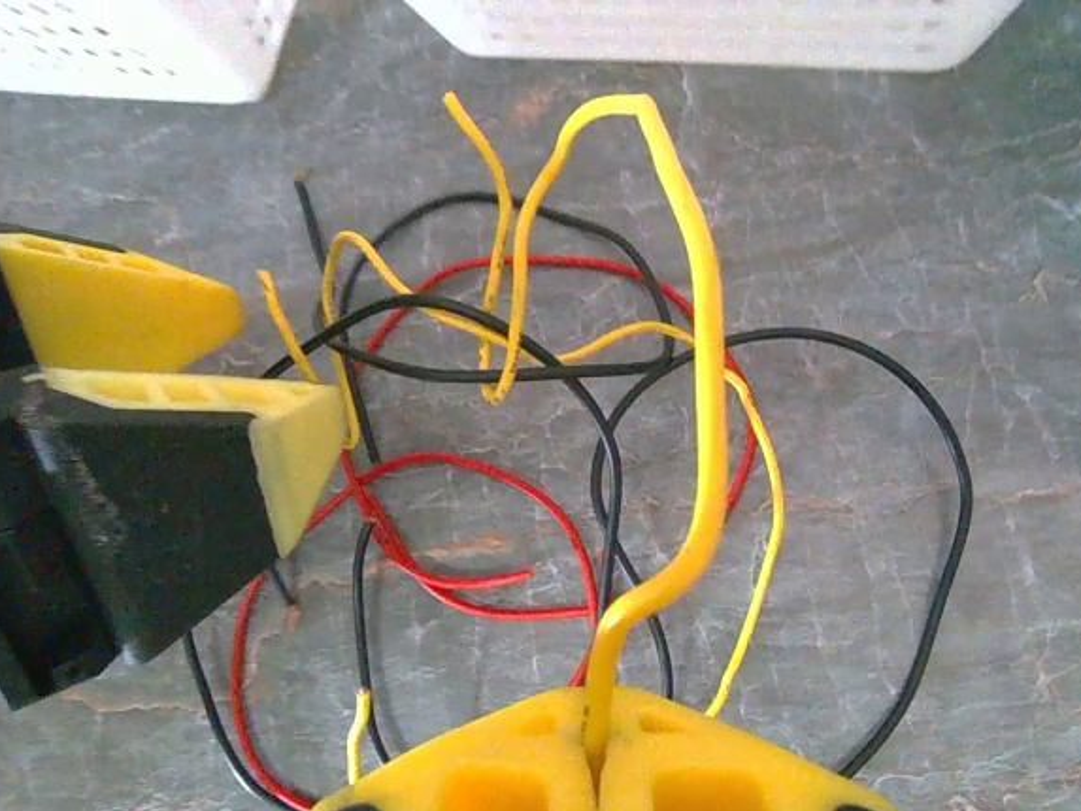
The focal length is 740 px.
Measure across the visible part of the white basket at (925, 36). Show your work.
True size ≈ 18.6 cm
Edges: (442, 35), (989, 35)
Size in the image = 989 − 442 = 547 px
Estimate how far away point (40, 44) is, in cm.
26.5
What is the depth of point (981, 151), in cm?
24.7
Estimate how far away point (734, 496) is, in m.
0.23
